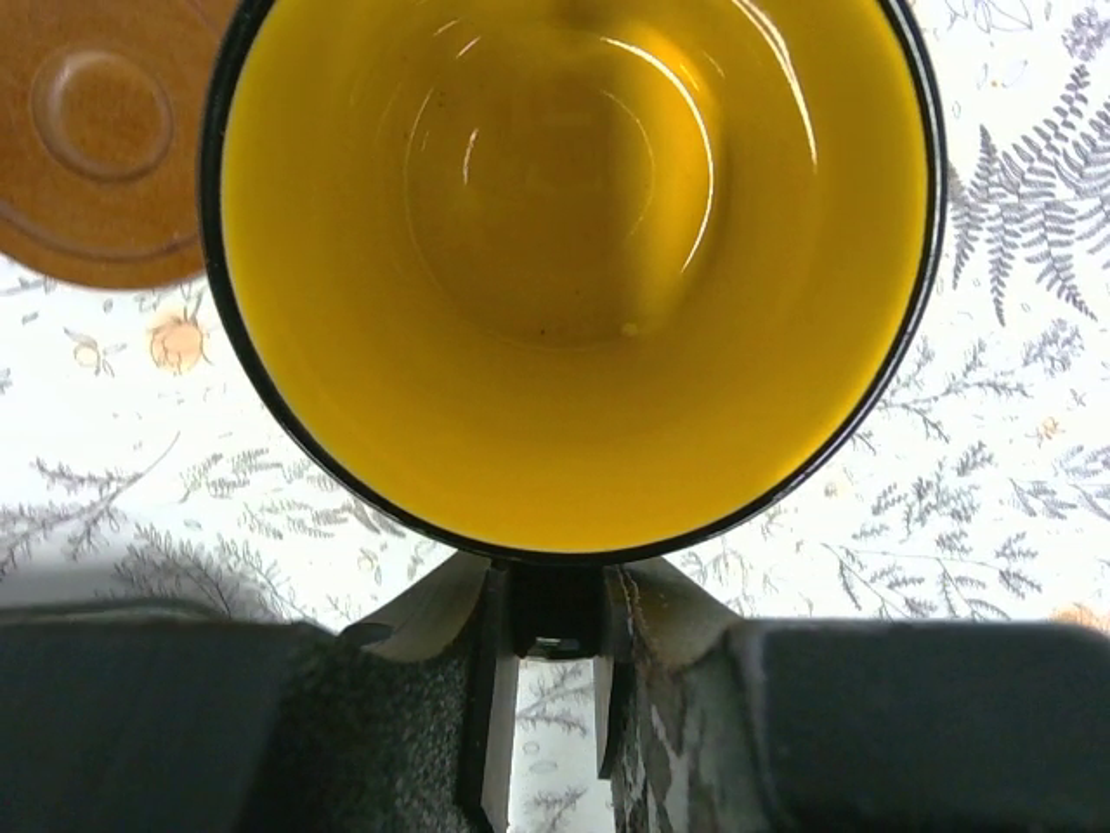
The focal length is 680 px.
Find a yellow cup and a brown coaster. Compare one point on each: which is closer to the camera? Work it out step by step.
Yellow cup: pixel (573, 269), depth: about 13.7 cm
Brown coaster: pixel (101, 77), depth: about 20.8 cm
Comparison: 13.7 < 20.8
Answer: yellow cup
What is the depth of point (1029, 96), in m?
0.257
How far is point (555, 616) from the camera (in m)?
0.107
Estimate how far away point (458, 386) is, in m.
0.113
